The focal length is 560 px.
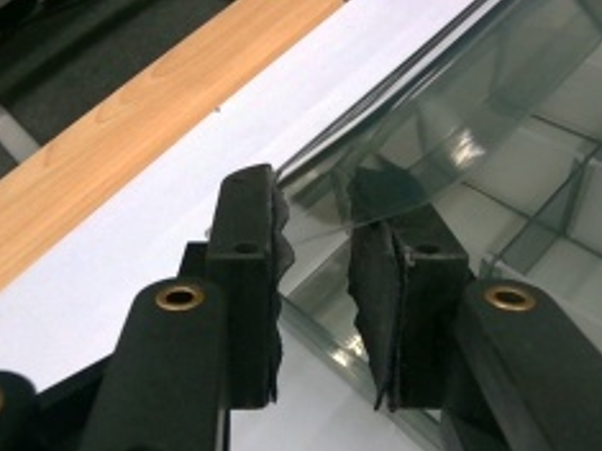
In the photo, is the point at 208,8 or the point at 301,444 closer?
the point at 301,444

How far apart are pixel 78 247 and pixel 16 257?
0.057 m

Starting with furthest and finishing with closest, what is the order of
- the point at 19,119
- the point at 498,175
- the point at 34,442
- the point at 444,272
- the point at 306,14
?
the point at 19,119 > the point at 306,14 > the point at 498,175 > the point at 444,272 > the point at 34,442

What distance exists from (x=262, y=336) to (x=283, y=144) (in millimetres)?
193

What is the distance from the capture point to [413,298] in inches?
3.30

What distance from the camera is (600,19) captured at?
10.5 cm

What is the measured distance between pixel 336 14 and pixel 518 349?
0.292 m

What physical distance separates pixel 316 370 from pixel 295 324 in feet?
0.065

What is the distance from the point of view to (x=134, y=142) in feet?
1.067

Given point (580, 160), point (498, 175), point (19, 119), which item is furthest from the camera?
point (19, 119)

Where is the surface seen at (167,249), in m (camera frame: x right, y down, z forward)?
(-0.059, 0.011, 0.244)

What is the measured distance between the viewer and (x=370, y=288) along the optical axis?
10.0 cm

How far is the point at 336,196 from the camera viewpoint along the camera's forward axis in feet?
0.337

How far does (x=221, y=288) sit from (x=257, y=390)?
1.8 cm

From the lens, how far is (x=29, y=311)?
0.238 m

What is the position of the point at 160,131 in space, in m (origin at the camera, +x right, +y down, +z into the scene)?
(-0.084, -0.055, 0.326)

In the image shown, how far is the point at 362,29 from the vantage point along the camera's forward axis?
1.026 ft

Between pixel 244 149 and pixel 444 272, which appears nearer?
pixel 444 272

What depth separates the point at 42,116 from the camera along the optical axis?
1.481 meters

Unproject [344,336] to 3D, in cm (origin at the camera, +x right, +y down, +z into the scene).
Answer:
(1.5, 4.0, 20.0)

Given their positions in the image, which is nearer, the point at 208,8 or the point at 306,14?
the point at 306,14

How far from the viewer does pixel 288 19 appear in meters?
0.369

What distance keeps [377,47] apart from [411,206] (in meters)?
0.224
